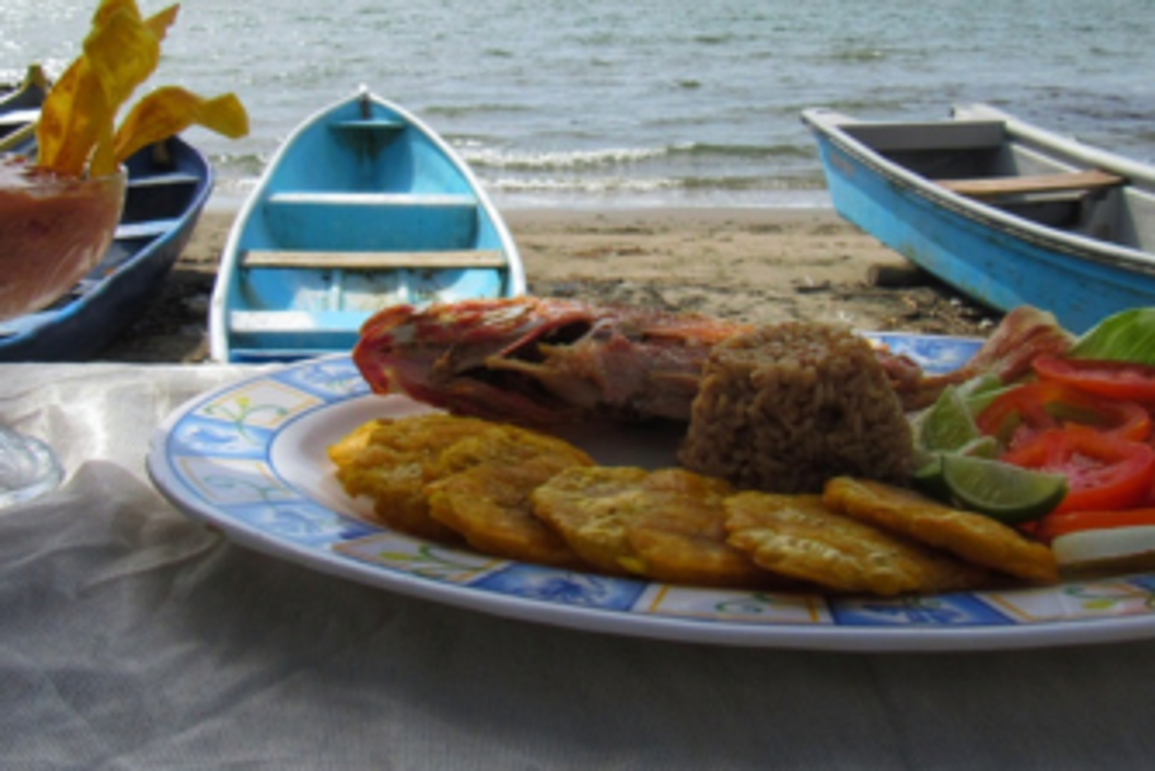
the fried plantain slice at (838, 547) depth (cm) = 40.4
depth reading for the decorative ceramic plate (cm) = 43.2
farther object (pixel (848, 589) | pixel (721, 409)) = pixel (721, 409)
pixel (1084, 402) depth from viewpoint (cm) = 48.0
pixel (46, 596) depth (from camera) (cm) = 43.1
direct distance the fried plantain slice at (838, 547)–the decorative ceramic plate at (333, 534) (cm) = 14.2
